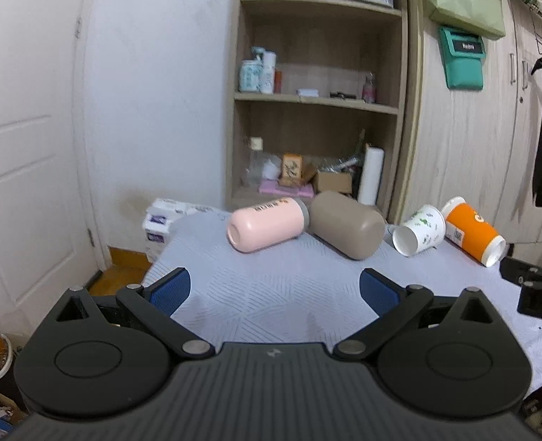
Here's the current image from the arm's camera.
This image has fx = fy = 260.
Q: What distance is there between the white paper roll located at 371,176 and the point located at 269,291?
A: Approximately 23.9 inches.
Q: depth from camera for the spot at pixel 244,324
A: Approximately 9.7 inches.
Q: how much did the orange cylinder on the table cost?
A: i can't tell its price from a photo.
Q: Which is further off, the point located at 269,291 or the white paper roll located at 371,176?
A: The white paper roll.
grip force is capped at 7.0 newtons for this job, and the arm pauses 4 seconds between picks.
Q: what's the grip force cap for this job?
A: 7.0 newtons
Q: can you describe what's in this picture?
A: a black gripper is in front of a pale table with several colored cylinders lying on it, and there are wooden shelves with bottles and other items behind.
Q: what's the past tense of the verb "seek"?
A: the past tense of "seek" is "sought".
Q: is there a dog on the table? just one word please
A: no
